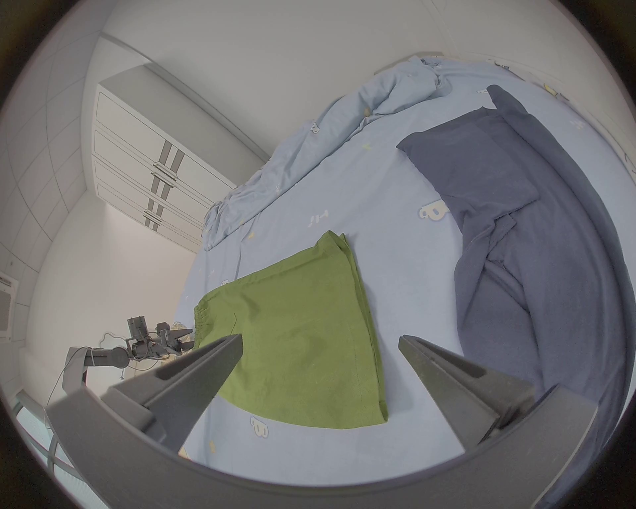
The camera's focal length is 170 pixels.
Comparing the point at (176, 245) and the point at (391, 329), the more distant object is the point at (176, 245).
From the lens, the point at (303, 259) is about 30.4 cm away.
The extra depth of the point at (252, 201) over the point at (398, 387) is 51.1 cm.
Looking through the camera, the point at (431, 149) is about 21.3 cm away.
